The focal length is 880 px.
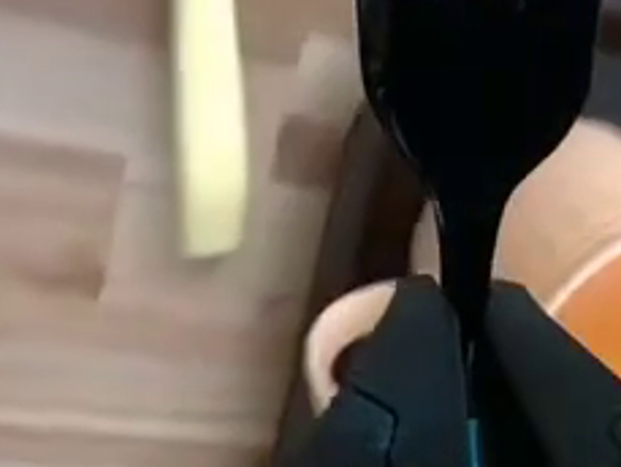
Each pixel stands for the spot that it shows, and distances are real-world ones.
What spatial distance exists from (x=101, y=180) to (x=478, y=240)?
16.8cm

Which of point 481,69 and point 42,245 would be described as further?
point 42,245

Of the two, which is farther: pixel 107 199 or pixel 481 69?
pixel 107 199

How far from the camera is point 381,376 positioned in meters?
0.080

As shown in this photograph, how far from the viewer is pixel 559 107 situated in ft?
0.308

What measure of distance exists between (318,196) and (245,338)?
5.0 centimetres

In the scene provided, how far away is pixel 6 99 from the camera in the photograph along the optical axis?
0.774 feet

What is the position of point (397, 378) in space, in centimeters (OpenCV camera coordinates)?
(0.8, 1.3, 7.9)

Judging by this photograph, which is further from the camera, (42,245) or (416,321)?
(42,245)

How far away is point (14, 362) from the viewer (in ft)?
0.872

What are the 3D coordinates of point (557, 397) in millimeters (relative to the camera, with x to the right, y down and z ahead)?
(21, 14, 74)

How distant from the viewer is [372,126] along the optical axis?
23.9 centimetres

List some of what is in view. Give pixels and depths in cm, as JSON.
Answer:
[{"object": "pale handle", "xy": [199, 63], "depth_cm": 22.8}, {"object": "fork", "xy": [475, 66], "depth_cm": 9.3}]

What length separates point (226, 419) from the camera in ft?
0.938

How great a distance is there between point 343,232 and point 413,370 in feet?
0.596

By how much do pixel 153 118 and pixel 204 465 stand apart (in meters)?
0.116

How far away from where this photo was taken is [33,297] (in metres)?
0.259

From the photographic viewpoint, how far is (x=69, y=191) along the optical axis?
9.78 inches
